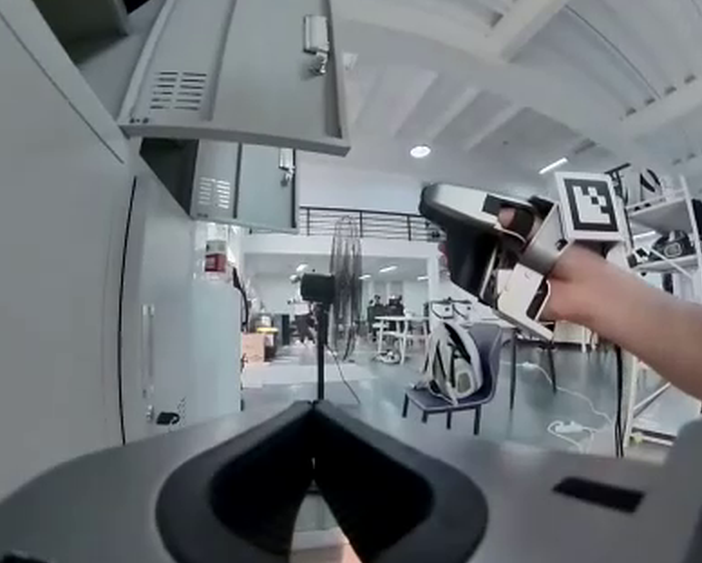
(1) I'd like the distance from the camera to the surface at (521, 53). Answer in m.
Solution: Roughly 1.318 m.
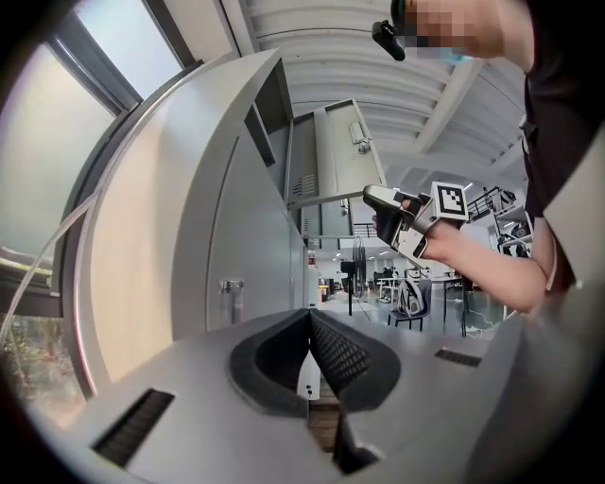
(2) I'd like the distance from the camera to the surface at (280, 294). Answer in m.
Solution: Roughly 0.283 m.
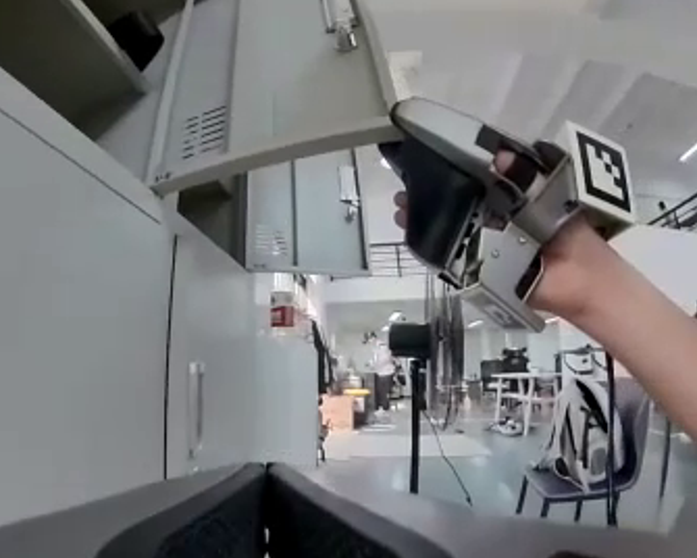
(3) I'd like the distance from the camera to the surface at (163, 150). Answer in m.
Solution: Roughly 0.308 m.
